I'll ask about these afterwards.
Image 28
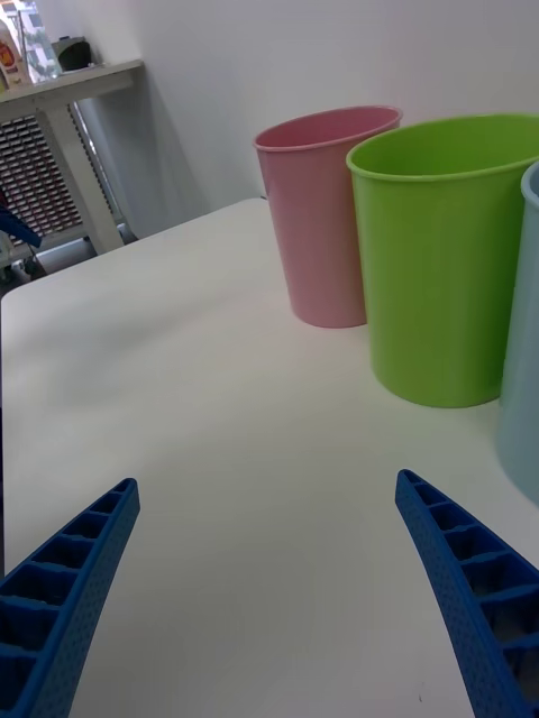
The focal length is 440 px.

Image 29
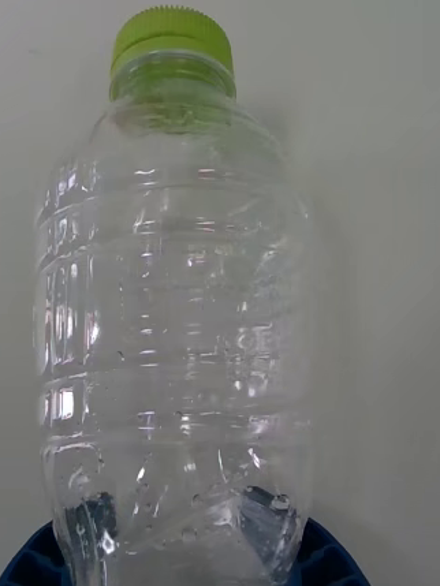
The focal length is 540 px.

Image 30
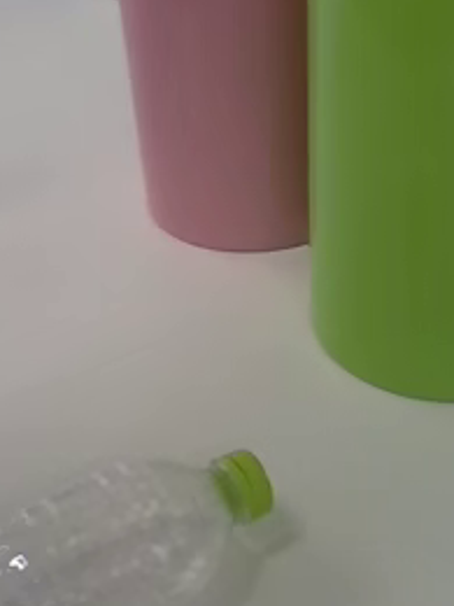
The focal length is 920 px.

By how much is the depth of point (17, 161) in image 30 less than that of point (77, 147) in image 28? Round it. 75 centimetres.
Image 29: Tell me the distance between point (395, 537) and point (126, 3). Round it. 22 centimetres.
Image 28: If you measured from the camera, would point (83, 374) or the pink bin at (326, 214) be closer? The pink bin at (326, 214).
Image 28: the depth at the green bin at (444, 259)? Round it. 33 centimetres.
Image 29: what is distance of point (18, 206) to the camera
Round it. 20 centimetres.
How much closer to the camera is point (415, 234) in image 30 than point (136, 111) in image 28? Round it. 119 centimetres.
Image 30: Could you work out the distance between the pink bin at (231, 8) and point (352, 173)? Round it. 13 centimetres.
